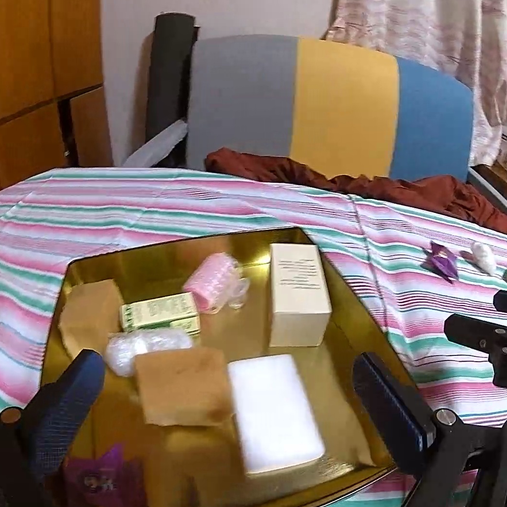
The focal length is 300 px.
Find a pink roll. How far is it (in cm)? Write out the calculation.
Position in the image: (210, 281)
Edges: (202, 263), (231, 307)
Apparent size = sqrt((231 - 202)^2 + (307 - 263)^2) = 53 px
Real size ≈ 5.7 cm
Depth = focal length * real size / apparent size = 300 * 5.7 / 53 = 32.3 cm
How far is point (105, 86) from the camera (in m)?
1.158
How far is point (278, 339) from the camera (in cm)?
26.1
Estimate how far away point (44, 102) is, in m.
0.795
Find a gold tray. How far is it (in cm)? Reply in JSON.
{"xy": [73, 279], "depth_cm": 29.2}
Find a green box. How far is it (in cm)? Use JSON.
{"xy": [160, 313], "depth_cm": 26.8}
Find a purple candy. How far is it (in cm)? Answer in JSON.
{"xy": [99, 481], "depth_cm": 14.8}
